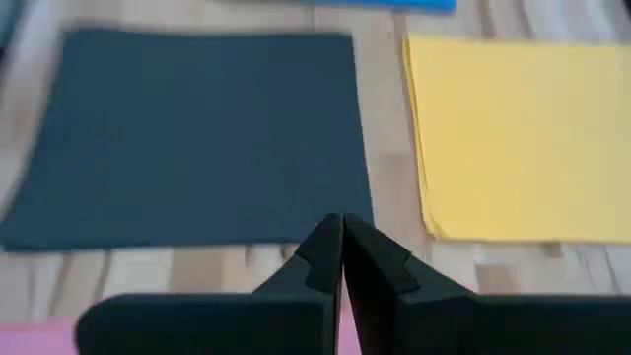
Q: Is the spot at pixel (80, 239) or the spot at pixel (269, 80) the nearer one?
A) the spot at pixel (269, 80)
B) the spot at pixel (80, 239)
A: B)
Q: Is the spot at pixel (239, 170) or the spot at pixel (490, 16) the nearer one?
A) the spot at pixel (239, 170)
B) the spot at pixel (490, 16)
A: A)
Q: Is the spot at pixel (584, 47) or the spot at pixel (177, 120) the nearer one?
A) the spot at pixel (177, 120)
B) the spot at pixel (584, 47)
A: A)
